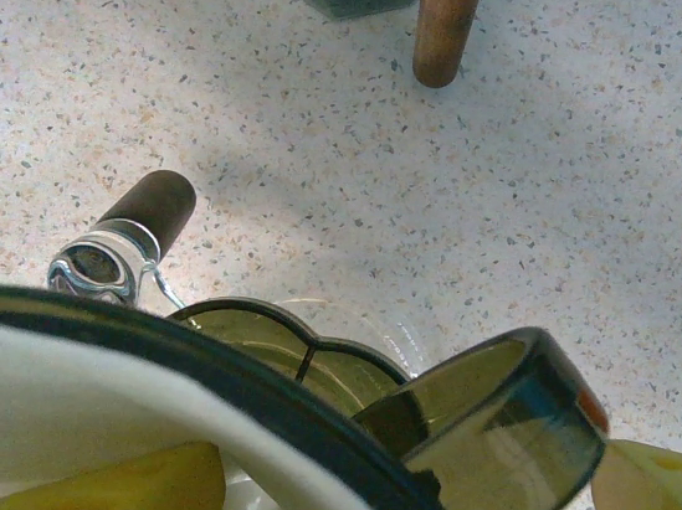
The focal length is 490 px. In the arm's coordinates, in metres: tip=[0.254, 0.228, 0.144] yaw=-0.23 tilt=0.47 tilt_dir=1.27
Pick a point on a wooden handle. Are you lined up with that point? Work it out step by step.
Wooden handle: pixel (449, 4)
Where the gripper would land: (394, 362)
Gap right in the image ~ 0.018 m
Gap up in the image ~ 0.126 m
Image right, in the arm's axes = (cos(yaw), sin(yaw)) = (cos(-0.23), sin(-0.23)) = (0.974, -0.228)
Image up, in the arm's axes = (-sin(yaw), cos(yaw)) = (0.228, 0.974)
Move = gap right * image right + gap up * image up = 0.018 * (0.974, -0.228) + 0.126 * (0.228, 0.974) = (0.046, 0.119) m
Target = tip + move = (0.254, 0.228) + (0.046, 0.119) = (0.300, 0.347) m
Length of the move = sqrt(0.046**2 + 0.119**2) = 0.128 m
Lined up (within 0.02 m)? 0.128 >= 0.02, so no
